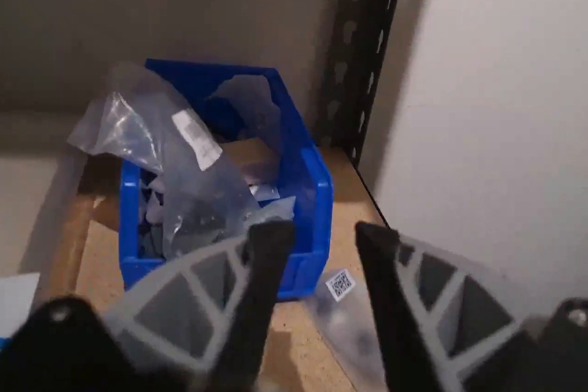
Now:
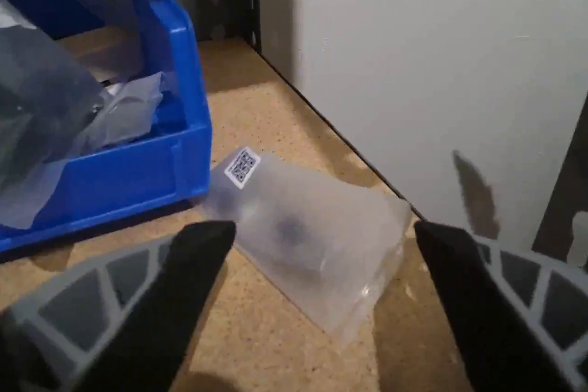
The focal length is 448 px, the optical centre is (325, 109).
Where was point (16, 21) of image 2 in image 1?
[217, 152]
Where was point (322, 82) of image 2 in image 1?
[400, 198]
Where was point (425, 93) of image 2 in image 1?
[487, 219]
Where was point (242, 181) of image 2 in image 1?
[339, 296]
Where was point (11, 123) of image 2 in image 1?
[210, 231]
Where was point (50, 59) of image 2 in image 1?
[233, 182]
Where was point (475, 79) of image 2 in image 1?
[536, 216]
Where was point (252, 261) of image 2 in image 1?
[334, 355]
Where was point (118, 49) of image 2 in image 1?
[266, 164]
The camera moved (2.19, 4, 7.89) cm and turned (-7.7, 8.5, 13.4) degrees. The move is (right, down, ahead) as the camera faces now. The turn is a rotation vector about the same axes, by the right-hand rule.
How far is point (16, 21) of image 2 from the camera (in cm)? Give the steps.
In image 1: (217, 152)
Lens distortion: too large to triangulate
Depth ≈ 14.8 cm
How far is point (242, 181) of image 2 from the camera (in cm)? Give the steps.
In image 1: (339, 296)
Lens distortion: small
With the camera's turn undone = (339, 296) rotated by (7.7, -8.5, -13.4) degrees = (308, 229)
Shift in x = 308 − 242 = 66 px
Pixels from centre = 308 − 325 = -17 px
Depth = (focal length × move right − pixels from centre × move ahead) / shift = (448 × 2.19 − (-17) × 7.89) / 66 = (981.12 − (-134.13)) / 66 = 1115.25 / 66 = 16.9 cm
